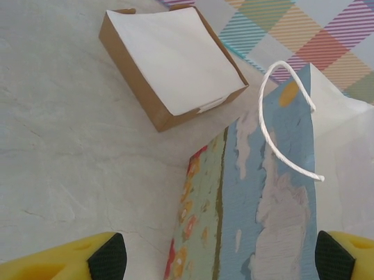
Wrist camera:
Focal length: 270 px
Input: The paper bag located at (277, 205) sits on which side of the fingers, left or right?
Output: right
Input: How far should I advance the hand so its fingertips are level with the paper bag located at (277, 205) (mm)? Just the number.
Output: 113
